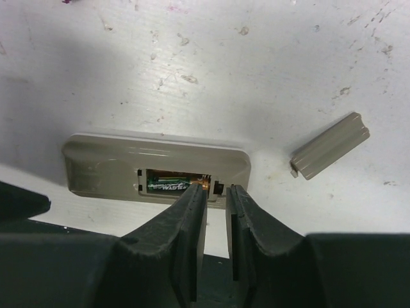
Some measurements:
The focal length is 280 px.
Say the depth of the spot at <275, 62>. Approx. 17.4 cm
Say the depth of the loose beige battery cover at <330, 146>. Approx. 19.3 cm
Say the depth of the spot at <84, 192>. Approx. 20.8 cm
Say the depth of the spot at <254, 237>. Approx. 7.5 cm
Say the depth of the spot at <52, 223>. Approx. 25.2 cm
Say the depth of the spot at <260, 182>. Approx. 21.9 cm
